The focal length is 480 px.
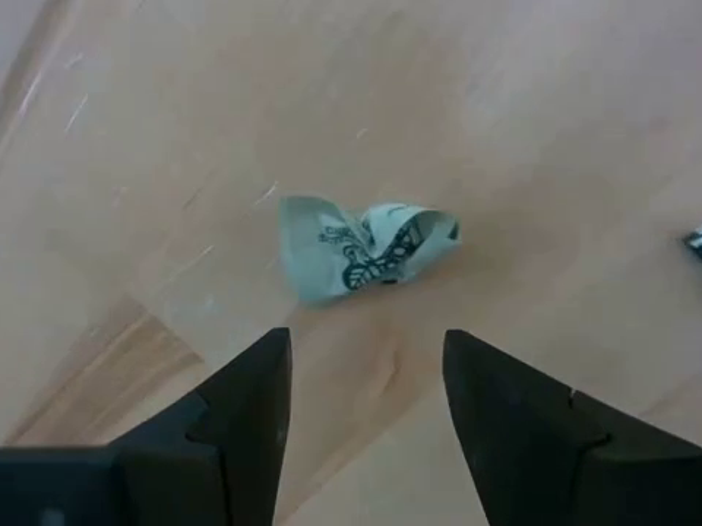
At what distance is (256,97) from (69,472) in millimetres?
104

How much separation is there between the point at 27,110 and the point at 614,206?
6.24 inches

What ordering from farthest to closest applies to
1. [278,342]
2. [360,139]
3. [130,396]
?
[130,396] > [360,139] > [278,342]

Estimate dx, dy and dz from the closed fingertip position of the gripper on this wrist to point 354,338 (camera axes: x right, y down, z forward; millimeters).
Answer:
(-3, 1, 23)

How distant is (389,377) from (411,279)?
0.03 m

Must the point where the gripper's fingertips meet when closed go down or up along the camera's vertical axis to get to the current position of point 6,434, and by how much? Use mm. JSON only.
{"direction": "down", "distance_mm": 42}

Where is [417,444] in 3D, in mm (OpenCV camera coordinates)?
(19, 53, 138)

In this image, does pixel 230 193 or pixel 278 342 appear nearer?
pixel 278 342

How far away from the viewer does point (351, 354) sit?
0.439 ft

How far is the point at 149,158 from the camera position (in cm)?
12.8

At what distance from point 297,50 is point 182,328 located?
85 millimetres

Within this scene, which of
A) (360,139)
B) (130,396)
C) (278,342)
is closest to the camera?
(278,342)

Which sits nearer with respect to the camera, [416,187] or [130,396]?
[416,187]

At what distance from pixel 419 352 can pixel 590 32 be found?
8.6 cm

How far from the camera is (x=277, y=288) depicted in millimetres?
132

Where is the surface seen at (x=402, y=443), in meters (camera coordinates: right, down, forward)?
(0.015, 0.053, 0.139)

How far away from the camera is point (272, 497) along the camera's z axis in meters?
0.09

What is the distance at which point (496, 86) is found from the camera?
0.11 m

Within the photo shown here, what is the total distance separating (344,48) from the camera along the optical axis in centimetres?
11.4

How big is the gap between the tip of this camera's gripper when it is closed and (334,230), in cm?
3.0

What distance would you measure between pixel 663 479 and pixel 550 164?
8.2 cm

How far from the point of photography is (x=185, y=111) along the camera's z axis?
123mm

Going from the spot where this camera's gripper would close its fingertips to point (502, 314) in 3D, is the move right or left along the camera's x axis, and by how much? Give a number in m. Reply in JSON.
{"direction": "right", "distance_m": 0.035}

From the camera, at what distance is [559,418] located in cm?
6.6

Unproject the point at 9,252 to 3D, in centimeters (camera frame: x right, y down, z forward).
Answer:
(-10.8, -0.3, 14.3)

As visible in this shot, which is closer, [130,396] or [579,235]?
[579,235]

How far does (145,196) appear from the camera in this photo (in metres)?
0.13
